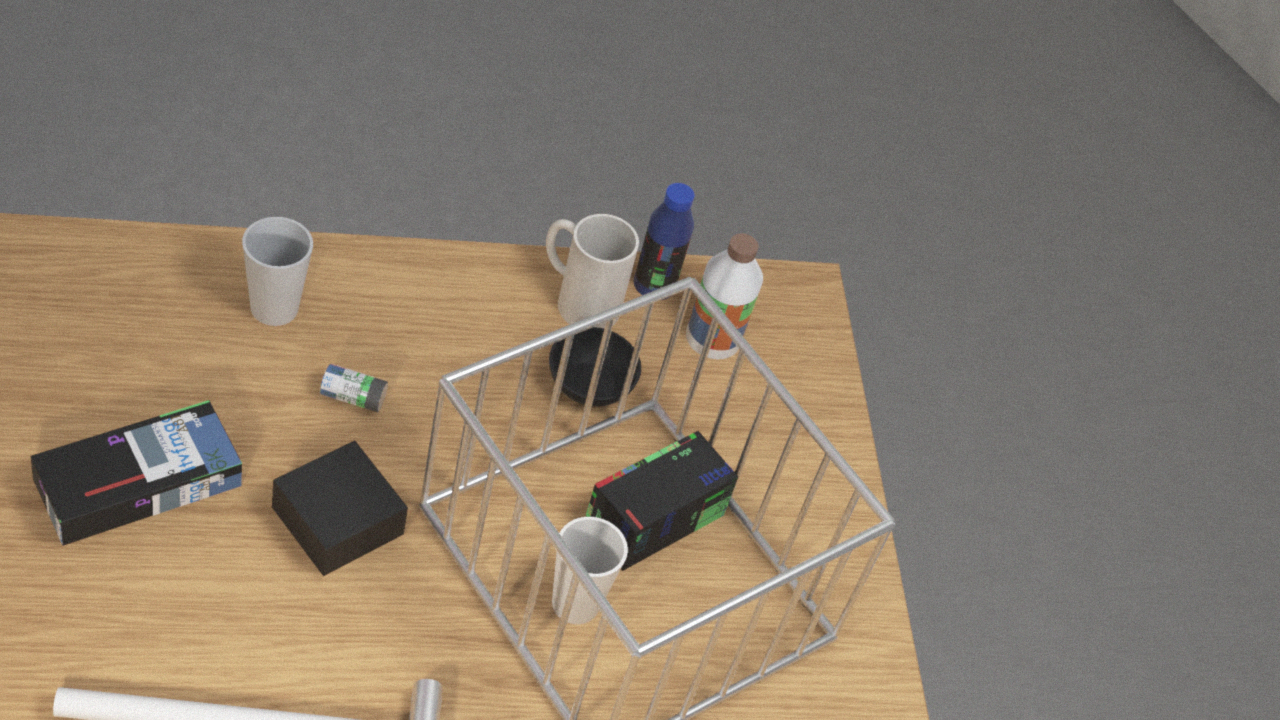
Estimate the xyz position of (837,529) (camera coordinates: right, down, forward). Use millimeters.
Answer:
(184, 158, 1769)

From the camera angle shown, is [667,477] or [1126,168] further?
[1126,168]

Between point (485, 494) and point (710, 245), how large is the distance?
177.3cm

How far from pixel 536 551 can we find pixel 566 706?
0.579ft

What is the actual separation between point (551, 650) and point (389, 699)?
0.156 metres

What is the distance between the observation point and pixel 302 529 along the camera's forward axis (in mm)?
1786

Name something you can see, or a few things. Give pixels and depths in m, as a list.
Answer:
- cup (276, 268): 1.887 m
- battery (354, 387): 1.902 m

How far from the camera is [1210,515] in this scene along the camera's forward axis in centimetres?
324.6

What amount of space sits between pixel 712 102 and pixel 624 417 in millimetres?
1805

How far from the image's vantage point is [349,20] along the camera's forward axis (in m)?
3.633

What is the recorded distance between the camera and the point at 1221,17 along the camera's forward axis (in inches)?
159.51

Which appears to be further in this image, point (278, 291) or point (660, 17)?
point (660, 17)

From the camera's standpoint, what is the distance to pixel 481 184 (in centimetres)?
342.4

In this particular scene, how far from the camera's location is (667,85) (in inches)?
144.92

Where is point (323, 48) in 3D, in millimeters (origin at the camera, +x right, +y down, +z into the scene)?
(-596, -586, 3571)

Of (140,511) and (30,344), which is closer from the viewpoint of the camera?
(140,511)

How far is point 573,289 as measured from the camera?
2.007 m

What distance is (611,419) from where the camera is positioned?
77.12 inches
